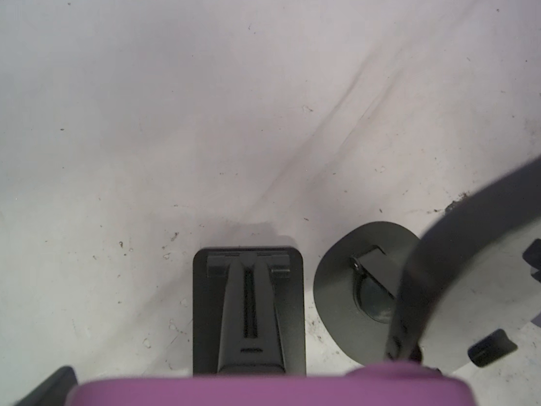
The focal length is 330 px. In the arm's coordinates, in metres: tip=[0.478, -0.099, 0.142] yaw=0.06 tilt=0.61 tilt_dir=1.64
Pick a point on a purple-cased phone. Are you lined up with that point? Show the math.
Purple-cased phone: pixel (269, 405)
Going straight down, the gripper lands at: (250, 354)
Gap right in the image ≈ 0.004 m
Gap up in the image ≈ 0.014 m (measured parallel to the ground, though from here the point appears below the landing spot)
Image right, in the arm's axes = (cos(yaw), sin(yaw)) = (cos(0.06), sin(0.06)) = (0.998, 0.060)
Image up, in the arm's axes = (-sin(yaw), cos(yaw)) = (-0.060, 0.998)
Move = gap right × image right + gap up × image up = 0.004 × (0.998, 0.060) + 0.014 × (-0.060, 0.998) = (0.003, 0.014) m
New position = tip + move = (0.478, -0.099) + (0.003, 0.014) = (0.481, -0.085) m
Distance to move = √(0.003² + 0.014²) = 0.014 m
Lined up (within 0.02 m)? 0.014 < 0.02, so yes
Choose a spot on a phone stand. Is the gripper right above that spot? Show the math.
Phone stand: pixel (248, 306)
Going straight down, the gripper lands at: (250, 354)
Gap right in the image ≈ -0.001 m
Gap up in the image ≈ 0.011 m
Image right, in the arm's axes = (cos(yaw), sin(yaw)) = (cos(0.06), sin(0.06)) = (0.998, 0.060)
Image up, in the arm's axes = (-sin(yaw), cos(yaw)) = (-0.060, 0.998)
Move = gap right × image right + gap up × image up = -0.001 × (0.998, 0.060) + 0.011 × (-0.060, 0.998) = (-0.002, 0.011) m
New position = tip + move = (0.478, -0.099) + (-0.002, 0.011) = (0.476, -0.088) m
Distance to move = √((-0.002)² + 0.011²) = 0.011 m
Lined up (within 0.02 m)? 0.011 < 0.02, so yes
